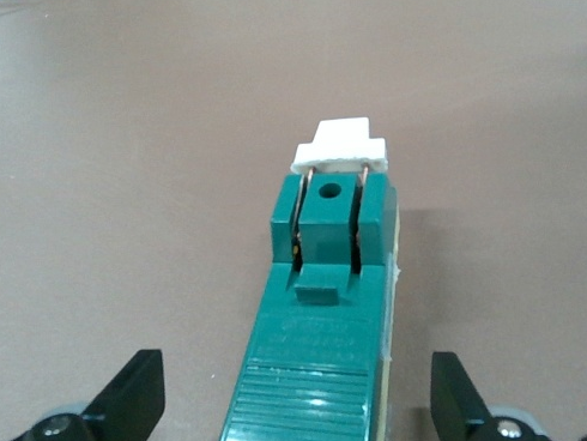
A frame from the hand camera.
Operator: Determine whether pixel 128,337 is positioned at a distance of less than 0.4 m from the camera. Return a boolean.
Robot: true
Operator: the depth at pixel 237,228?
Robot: 0.241 m
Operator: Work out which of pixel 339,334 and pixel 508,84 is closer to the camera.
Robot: pixel 339,334
